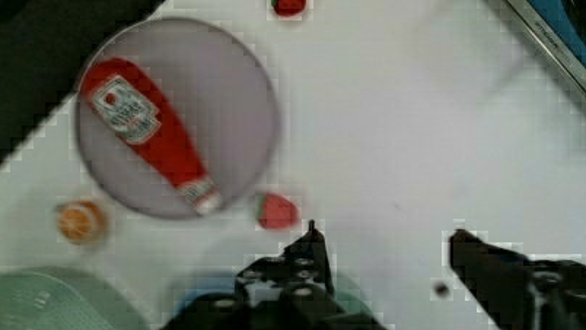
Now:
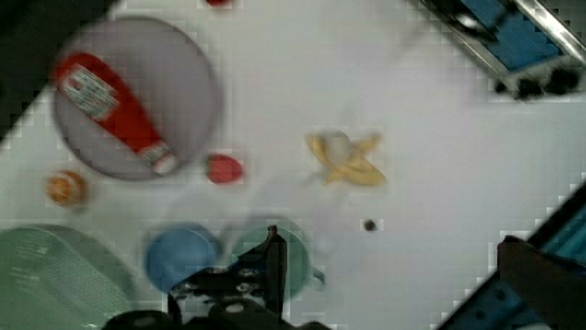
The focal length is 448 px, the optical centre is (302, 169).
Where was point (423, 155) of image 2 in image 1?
[343, 76]
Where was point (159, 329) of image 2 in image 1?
on the gripper
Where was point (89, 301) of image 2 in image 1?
out of view
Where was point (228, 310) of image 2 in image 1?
on the gripper
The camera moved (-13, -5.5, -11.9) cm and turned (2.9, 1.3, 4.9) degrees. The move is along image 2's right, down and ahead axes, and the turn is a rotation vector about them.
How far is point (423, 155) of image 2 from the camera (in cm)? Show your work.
In image 1: (343, 76)
Lens distortion: small
Corrected for the turn = (343, 76) rotated by (-2.9, -1.3, -4.9) degrees = (325, 97)
Parallax in x = 325 - 423 = -98 px
Pixels from centre = 325 - 302 = 23 px
Depth = (focal length * move right - pixels from centre * move ahead) / parallax = (448 * (-13) - 23 * (-11.9)) / (-98) = (-5824 - (-273.7)) / (-98) = -5550.3 / (-98) = 56.6 cm
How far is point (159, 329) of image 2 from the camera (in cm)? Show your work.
In image 1: it moves with the camera, so can't triangulate
Depth ~ 9.4 cm
